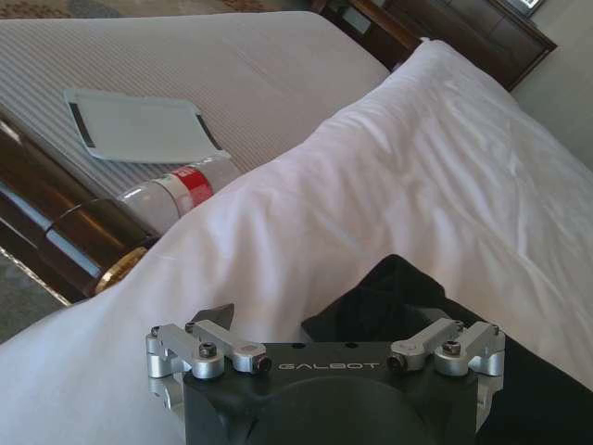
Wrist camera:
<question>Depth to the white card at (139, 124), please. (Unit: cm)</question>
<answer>Estimated at 50.9 centimetres.</answer>
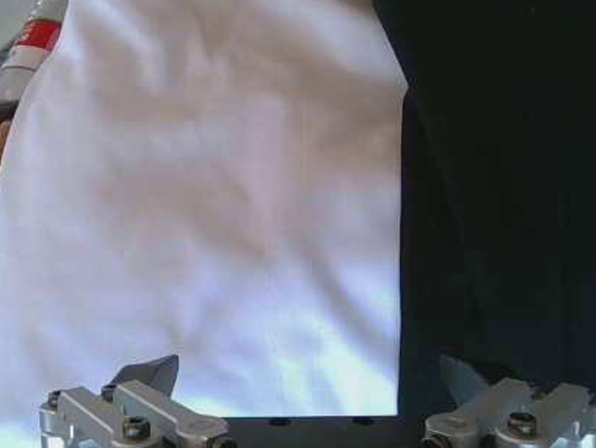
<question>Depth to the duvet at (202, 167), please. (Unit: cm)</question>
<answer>Estimated at 26.1 centimetres.</answer>
